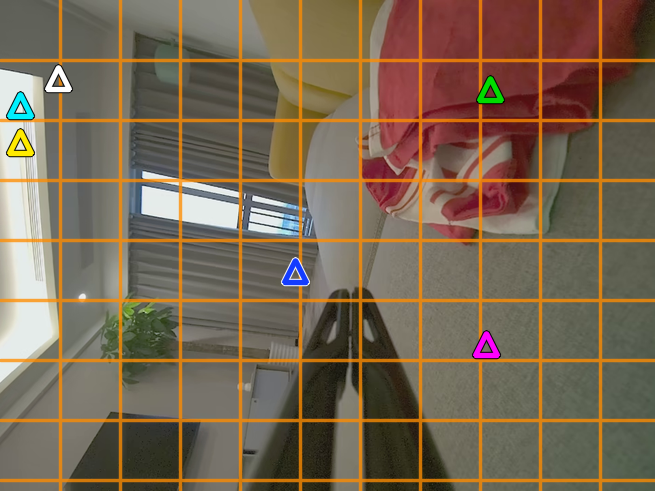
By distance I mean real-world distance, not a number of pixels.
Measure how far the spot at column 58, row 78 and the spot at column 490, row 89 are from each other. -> I get 11.7 feet.
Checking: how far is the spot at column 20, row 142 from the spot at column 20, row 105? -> Just about 0.9 feet.
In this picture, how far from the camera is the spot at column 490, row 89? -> I'd estimate 0.5 feet.
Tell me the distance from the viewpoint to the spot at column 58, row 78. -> Looks like 8.9 feet.
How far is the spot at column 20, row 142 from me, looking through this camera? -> The camera is 8.5 feet from the spot at column 20, row 142.
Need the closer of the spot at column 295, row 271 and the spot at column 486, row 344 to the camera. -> That's the spot at column 486, row 344.
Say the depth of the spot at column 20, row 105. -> I'd estimate 8.3 feet.
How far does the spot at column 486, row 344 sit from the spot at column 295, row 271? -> They're about 12.7 feet apart.
